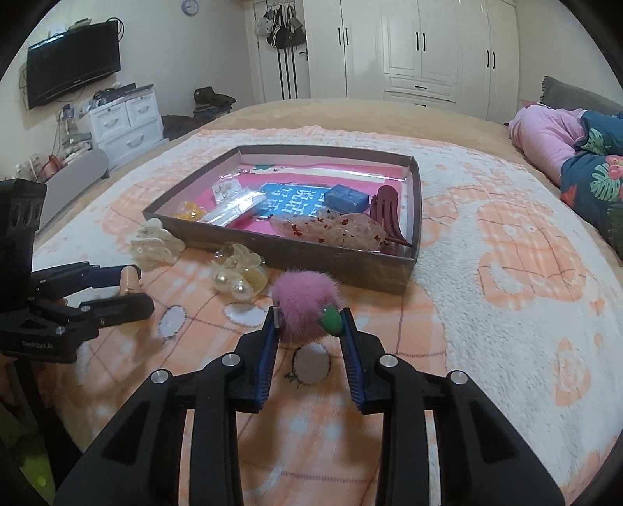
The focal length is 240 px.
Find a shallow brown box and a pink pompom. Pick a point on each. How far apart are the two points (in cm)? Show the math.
Shallow brown box: pixel (364, 269), depth ≈ 17.1 cm
Pink pompom: pixel (301, 296), depth ≈ 10.4 cm
Gap across the image ≈ 4.4 cm
Depth gap = 17.1 − 10.4 = 6.7 cm
Total distance = √(gap across the image² + depth gap²) = √(4.4² + 6.7²) = 8.0 cm
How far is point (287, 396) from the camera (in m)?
0.122
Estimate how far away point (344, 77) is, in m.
1.977
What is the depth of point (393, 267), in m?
0.161
